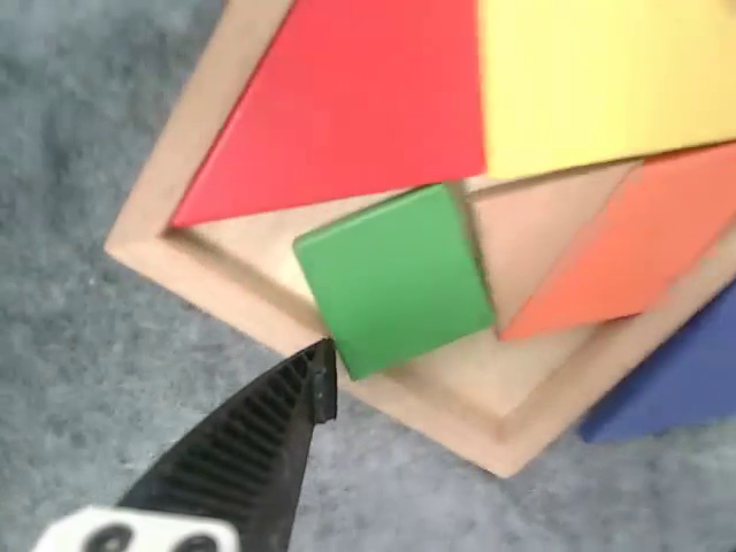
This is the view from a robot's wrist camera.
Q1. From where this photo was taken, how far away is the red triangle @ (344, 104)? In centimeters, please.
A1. 10.6 cm

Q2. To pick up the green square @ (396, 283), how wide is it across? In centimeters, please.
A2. 4.0 cm

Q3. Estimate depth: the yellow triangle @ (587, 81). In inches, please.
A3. 4.2 in

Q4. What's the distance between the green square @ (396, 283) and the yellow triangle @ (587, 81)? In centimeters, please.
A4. 5.9 cm

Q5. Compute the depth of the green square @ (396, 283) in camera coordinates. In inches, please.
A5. 4.8 in

